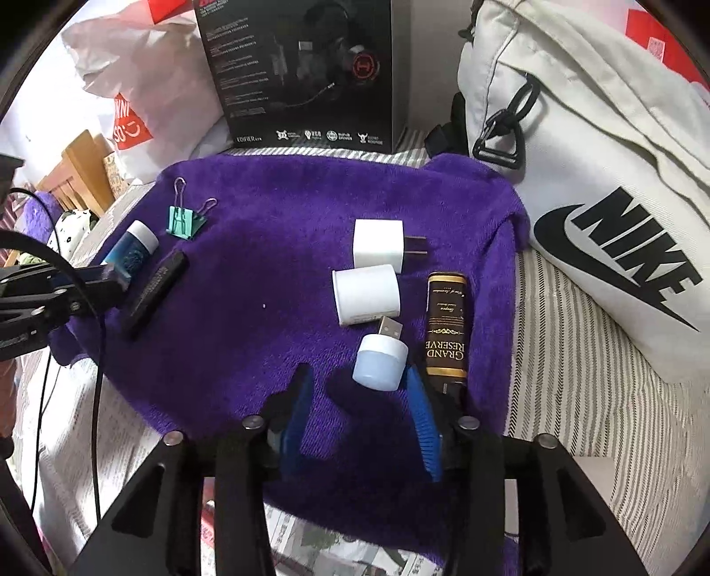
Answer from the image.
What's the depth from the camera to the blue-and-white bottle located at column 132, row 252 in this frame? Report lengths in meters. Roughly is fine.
0.17 m
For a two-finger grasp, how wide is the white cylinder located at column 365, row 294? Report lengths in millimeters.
31 mm
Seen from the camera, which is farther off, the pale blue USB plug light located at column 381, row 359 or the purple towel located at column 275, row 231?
the purple towel
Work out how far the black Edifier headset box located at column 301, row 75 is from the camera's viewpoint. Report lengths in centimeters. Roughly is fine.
19 cm
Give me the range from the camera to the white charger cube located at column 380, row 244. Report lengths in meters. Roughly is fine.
0.15 m
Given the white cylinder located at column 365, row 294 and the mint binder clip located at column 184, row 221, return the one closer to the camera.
the white cylinder
